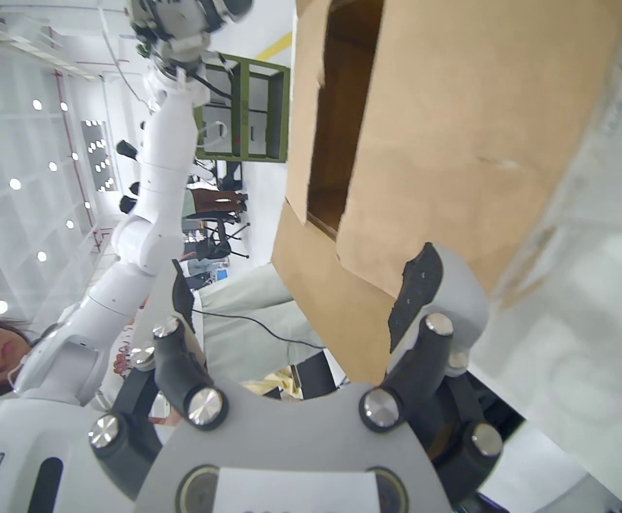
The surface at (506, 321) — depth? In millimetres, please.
266 millimetres.
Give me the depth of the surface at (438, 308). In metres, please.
0.077 metres.
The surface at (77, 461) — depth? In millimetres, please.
231 millimetres.
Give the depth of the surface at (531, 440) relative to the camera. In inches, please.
16.8 inches.
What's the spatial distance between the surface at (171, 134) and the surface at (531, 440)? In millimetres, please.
936 millimetres.
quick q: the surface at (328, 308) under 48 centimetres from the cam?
Yes.
